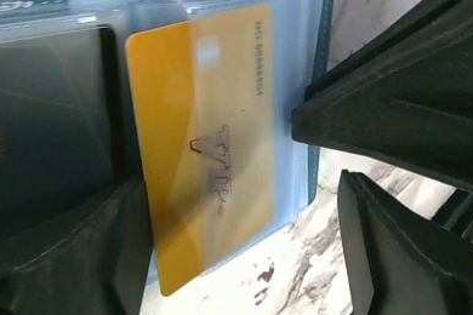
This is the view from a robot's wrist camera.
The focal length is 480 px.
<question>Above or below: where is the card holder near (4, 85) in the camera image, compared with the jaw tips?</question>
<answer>above</answer>
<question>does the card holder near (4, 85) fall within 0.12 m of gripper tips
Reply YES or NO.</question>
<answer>YES</answer>
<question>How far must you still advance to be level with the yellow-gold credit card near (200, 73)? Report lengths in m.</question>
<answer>0.018</answer>
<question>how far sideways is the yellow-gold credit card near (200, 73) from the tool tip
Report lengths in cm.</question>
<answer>left by 1.3</answer>
